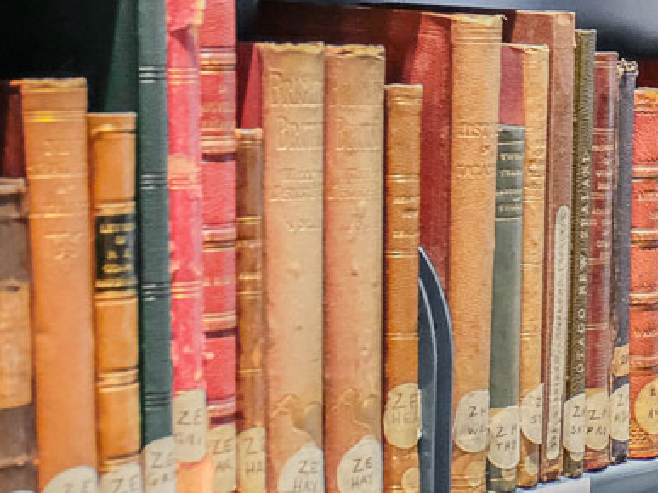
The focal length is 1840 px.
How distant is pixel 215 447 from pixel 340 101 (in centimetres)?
19

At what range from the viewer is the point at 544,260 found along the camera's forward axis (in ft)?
3.65

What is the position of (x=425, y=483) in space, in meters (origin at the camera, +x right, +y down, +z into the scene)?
(0.06, 0.13, 1.06)

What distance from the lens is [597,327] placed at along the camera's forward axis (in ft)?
3.78

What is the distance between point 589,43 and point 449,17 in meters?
0.11

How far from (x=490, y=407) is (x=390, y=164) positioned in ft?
0.52

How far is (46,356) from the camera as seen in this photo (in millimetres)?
950

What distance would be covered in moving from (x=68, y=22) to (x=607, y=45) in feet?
2.20

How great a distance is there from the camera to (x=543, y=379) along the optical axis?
112cm

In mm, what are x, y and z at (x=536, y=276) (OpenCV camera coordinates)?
(122, 18, 1110)

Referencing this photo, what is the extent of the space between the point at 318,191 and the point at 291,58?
0.07m

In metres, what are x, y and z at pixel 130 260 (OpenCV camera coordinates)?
(-0.09, 0.01, 0.97)

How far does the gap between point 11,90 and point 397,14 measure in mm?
246

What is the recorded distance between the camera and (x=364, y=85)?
3.37ft

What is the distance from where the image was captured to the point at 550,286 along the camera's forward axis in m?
1.12

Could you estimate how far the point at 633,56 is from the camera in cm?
159

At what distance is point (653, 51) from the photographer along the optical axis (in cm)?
160

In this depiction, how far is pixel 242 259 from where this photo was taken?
101 cm
